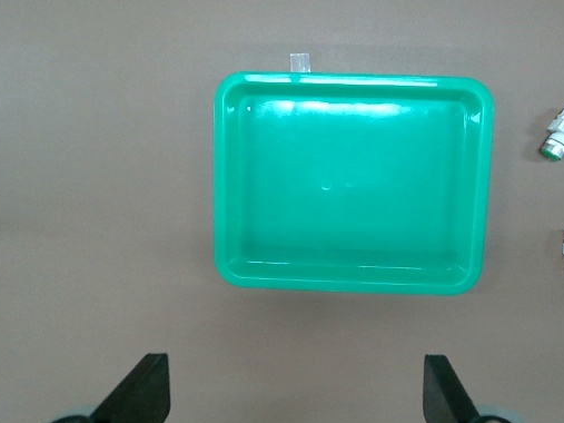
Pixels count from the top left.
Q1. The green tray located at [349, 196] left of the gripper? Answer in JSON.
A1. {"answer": false}

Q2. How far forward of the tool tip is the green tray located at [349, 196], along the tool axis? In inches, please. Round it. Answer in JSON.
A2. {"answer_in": 15}

